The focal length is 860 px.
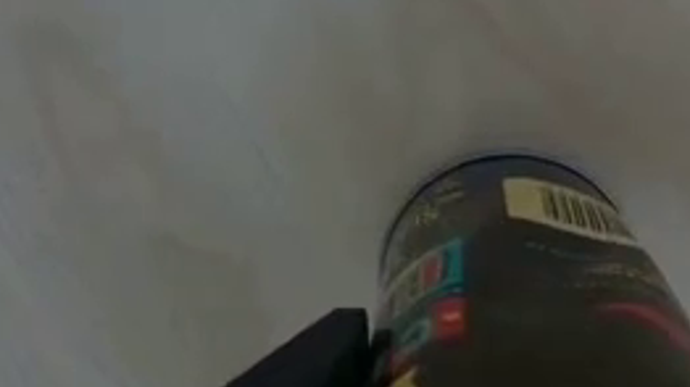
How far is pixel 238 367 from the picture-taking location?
0.19 m

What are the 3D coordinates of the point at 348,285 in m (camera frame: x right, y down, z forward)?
(0.002, 0.020, 0.183)

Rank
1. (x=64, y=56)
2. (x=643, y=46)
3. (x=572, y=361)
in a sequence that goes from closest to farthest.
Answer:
(x=572, y=361)
(x=643, y=46)
(x=64, y=56)

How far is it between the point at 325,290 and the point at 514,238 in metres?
0.08

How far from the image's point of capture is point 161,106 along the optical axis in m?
0.18

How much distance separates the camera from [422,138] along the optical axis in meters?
0.17

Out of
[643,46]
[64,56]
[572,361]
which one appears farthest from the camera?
[64,56]

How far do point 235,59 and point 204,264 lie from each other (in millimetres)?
45

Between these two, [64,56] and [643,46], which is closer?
[643,46]

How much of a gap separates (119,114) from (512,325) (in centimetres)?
12.2

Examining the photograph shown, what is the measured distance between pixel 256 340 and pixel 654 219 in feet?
0.29

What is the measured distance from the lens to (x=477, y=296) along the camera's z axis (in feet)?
0.30

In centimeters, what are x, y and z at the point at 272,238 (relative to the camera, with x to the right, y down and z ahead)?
(-1.4, 0.9, 18.4)

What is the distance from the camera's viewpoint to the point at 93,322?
198 millimetres

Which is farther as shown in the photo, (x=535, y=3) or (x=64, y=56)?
(x=64, y=56)

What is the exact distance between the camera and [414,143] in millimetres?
173

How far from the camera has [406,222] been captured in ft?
0.53

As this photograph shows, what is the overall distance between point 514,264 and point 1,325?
0.465ft

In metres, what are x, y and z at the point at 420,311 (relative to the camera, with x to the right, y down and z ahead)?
(0.009, 0.014, 0.100)

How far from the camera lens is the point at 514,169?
158mm

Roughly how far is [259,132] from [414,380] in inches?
4.08

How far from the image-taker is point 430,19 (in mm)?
166
